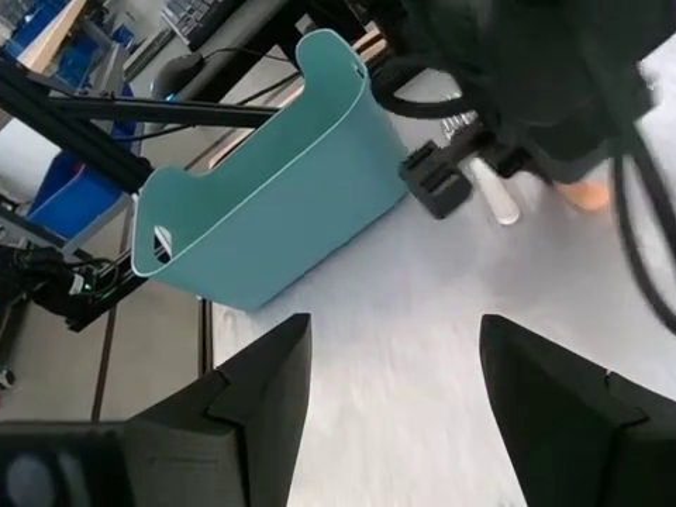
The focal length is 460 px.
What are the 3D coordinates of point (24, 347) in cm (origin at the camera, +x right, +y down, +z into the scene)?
(-203.3, 60.8, 300.0)

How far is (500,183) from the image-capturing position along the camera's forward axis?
378 mm

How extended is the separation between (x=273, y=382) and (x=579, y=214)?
316 mm

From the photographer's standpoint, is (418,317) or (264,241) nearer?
(418,317)

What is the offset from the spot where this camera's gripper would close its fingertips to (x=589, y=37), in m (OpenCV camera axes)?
(0.082, -0.103, 0.063)

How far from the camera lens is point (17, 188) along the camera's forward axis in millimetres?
3524

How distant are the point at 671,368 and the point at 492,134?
17.2 cm

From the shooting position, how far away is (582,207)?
326mm

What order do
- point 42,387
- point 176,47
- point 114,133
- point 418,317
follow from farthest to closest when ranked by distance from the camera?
point 42,387 > point 176,47 > point 114,133 > point 418,317

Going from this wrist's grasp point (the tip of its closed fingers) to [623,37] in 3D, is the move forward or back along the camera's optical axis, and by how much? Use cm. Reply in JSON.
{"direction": "forward", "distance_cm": 6.7}

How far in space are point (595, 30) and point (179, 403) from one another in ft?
0.629

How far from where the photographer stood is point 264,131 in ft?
1.750

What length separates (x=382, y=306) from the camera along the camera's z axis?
0.389 metres

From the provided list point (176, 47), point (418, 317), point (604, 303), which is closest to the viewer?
point (604, 303)

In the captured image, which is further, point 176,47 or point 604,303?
point 176,47

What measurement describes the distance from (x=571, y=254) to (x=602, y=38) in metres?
0.175

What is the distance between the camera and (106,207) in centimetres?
229.4

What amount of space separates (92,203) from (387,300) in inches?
88.74

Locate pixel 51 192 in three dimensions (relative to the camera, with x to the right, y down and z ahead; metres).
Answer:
(-1.487, -0.318, 2.405)

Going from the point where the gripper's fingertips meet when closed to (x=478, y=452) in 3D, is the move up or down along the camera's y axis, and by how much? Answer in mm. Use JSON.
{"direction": "down", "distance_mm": 107}

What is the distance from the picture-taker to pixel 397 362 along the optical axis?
352 millimetres

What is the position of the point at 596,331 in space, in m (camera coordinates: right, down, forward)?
(0.162, 0.049, 0.278)

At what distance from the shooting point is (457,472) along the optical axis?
284 millimetres

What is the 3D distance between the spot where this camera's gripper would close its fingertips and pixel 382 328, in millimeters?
273

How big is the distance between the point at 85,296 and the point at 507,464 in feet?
2.087

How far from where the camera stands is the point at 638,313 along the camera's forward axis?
0.882 ft

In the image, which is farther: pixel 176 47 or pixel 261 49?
pixel 176 47
